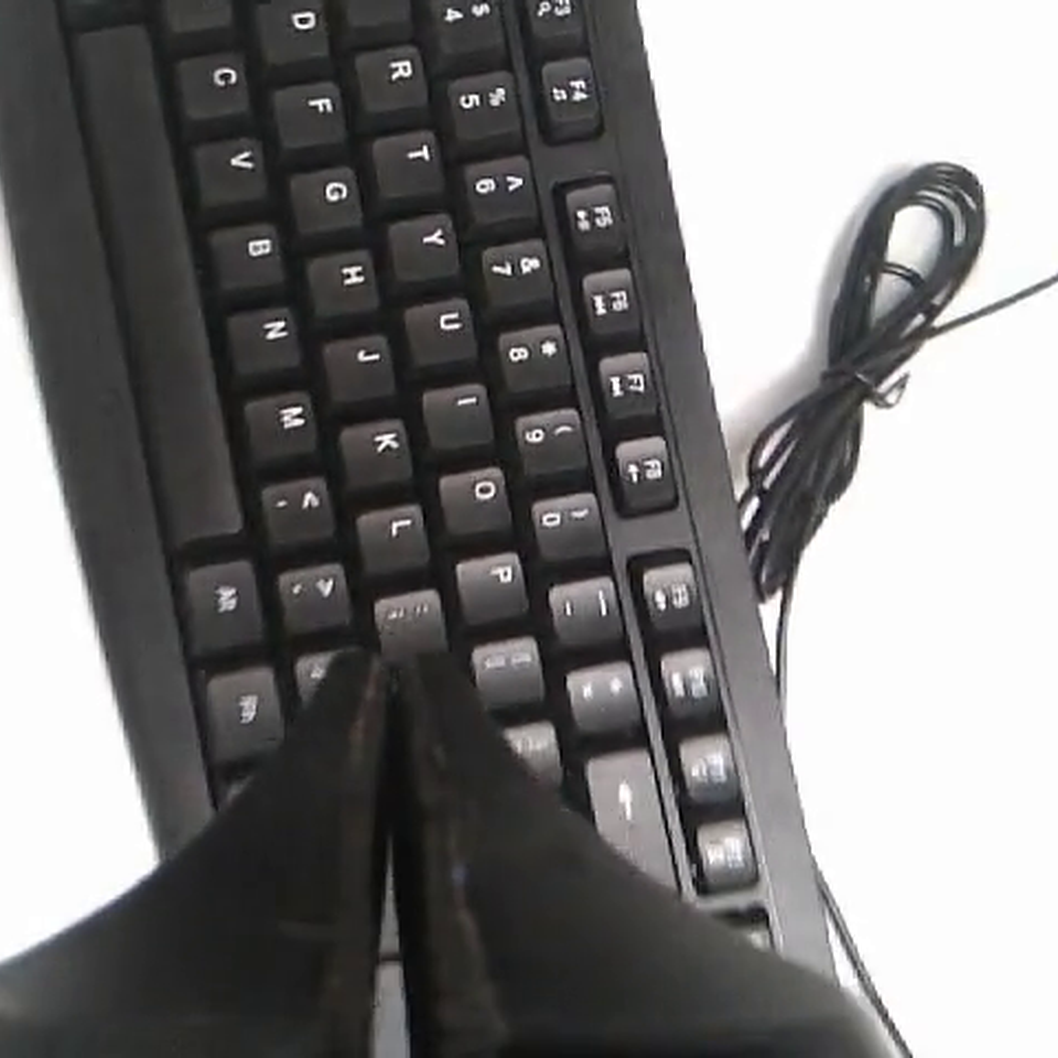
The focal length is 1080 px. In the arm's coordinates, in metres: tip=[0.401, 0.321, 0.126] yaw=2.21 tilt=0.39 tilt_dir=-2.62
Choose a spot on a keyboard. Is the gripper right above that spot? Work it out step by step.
Keyboard: at (360, 303)
Where the gripper would land: (349, 646)
Offset right in the picture: about 0.001 m
Offset up in the picture: about 0.077 m
Picture right, in the arm's axes = (cos(yaw), sin(yaw)) = (cos(2.21), sin(2.21)) = (-0.597, 0.803)
Picture up, in the arm's axes = (-sin(yaw), cos(yaw)) = (-0.803, -0.597)
Move = offset right * picture right + offset up * picture up = 0.001 * (-0.597, 0.803) + 0.077 * (-0.803, -0.597) = (-0.062, -0.045) m
New position = tip + move = (0.401, 0.321) + (-0.062, -0.045) = (0.339, 0.276) m
Distance to move = sqrt((-0.062)^2 + (-0.045)^2) = 0.077 m
Lined up (within 0.02 m)? 0.077 >= 0.02, so no
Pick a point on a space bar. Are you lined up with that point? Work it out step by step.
Space bar: at (144, 219)
Where the gripper would land: (349, 646)
Offset right in the picture: about -0.045 m
Offset up in the picture: about 0.093 m
Picture right, in the arm's axes = (cos(yaw), sin(yaw)) = (cos(2.21), sin(2.21)) = (-0.597, 0.803)
Picture up, in the arm's axes = (-sin(yaw), cos(yaw)) = (-0.803, -0.597)
Move = offset right * picture right + offset up * picture up = -0.045 * (-0.597, 0.803) + 0.093 * (-0.803, -0.597) = (-0.048, -0.092) m
New position = tip + move = (0.401, 0.321) + (-0.048, -0.092) = (0.353, 0.229) m
Distance to move = sqrt((-0.048)^2 + (-0.092)^2) = 0.104 m
Lined up (within 0.02 m)? 0.104 >= 0.02, so no
